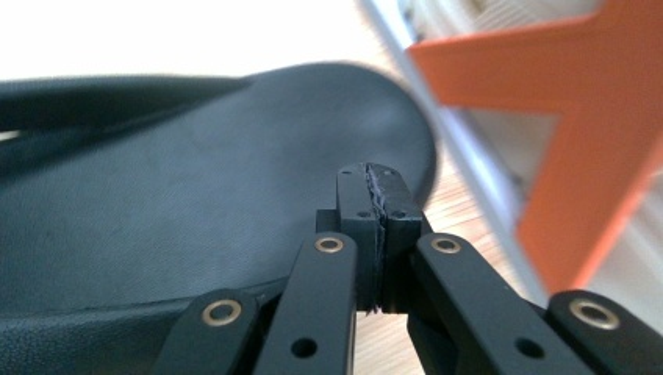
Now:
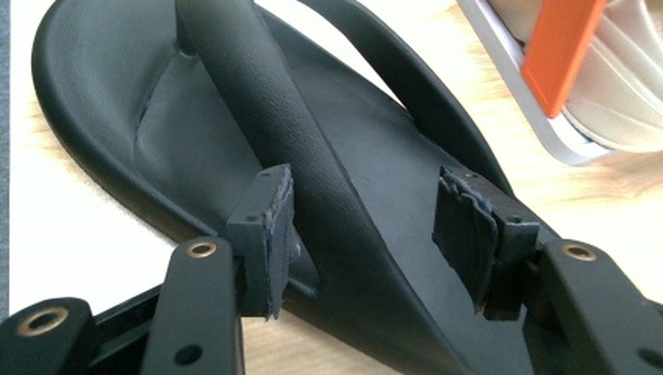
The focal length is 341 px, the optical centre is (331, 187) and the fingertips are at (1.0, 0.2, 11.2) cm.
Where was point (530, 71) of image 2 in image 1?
[528, 234]
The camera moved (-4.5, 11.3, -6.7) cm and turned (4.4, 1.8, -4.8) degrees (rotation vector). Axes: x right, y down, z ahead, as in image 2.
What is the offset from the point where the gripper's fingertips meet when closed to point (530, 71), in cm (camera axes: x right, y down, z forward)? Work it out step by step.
Same point in image 1: (528, 234)
Lens distortion: small
Corrected for the turn = (528, 234) rotated by (-4.4, -1.8, 4.8) degrees = (511, 276)
Disparity in y = 276 - 71 = 205 px
Pixels from centre = 276 - 187 = 89 px
Depth = (focal length · move down - pixels from centre · move ahead) / disparity = (341 · 11.3 - 89 · (-6.7)) / 205 = (3853.3 - (-596.3)) / 205 = 4449.6 / 205 = 21.7 cm
Right of the camera ≈ 12.8 cm
Down from the camera ≈ -7.5 cm
Offset = (right, down, depth) - fingertips = (12.8, -7.5, 21.7) - (1.0, 0.2, 11.2) = (11.8, -7.7, 10.5) cm
Between the fingers? no
